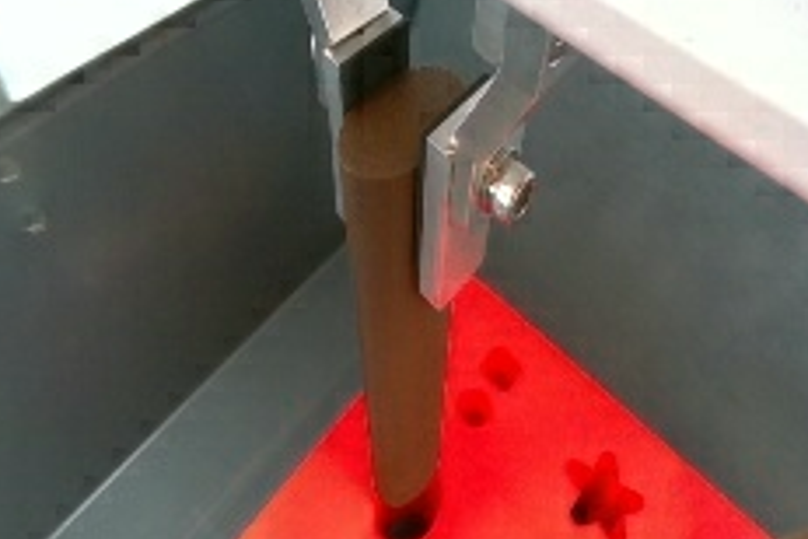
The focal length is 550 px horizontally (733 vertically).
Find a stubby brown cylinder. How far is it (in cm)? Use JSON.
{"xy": [379, 145], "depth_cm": 12.0}
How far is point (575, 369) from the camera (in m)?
0.297
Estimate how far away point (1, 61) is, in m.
0.270
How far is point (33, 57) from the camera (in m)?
0.278
